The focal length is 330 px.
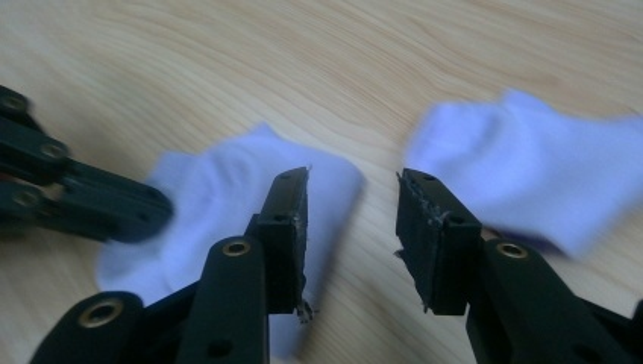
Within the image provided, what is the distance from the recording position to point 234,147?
160mm

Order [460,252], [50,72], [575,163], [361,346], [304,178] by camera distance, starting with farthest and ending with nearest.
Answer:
[50,72] > [575,163] > [361,346] > [304,178] > [460,252]

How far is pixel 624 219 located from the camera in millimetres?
145

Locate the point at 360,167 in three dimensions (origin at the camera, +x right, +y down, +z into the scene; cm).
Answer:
(2.0, -0.7, 16.5)

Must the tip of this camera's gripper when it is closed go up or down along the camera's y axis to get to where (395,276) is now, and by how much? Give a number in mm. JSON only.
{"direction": "down", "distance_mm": 33}

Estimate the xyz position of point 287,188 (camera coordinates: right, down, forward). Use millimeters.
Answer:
(-9, 2, 90)

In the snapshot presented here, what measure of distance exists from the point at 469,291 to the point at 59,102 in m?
0.244

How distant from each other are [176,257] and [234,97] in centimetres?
9.8

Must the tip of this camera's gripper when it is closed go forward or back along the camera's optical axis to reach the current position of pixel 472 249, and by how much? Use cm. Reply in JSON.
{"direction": "back", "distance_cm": 4.0}

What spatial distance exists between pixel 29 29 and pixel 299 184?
0.920ft

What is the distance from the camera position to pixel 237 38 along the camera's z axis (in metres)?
0.223

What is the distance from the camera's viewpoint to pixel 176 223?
0.485ft

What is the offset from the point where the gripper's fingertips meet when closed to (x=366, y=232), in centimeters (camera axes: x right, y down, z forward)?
(1.1, 1.6, 3.5)

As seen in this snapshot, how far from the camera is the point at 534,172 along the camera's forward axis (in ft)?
0.484

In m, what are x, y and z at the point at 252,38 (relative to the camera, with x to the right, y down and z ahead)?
(-0.046, -0.097, 0.222)

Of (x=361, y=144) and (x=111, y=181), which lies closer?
(x=111, y=181)

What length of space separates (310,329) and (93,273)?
0.099m

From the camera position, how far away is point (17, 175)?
11.7 cm

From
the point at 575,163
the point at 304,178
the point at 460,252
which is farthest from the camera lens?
the point at 575,163

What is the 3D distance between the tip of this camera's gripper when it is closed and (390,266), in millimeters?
44

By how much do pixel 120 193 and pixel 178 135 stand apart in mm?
61

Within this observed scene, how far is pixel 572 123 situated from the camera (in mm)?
158

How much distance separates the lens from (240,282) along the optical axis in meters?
0.061

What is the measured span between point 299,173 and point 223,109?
11.0 cm

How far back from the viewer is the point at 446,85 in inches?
7.49

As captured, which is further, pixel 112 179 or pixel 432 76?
pixel 432 76

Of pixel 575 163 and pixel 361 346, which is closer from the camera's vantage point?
pixel 361 346
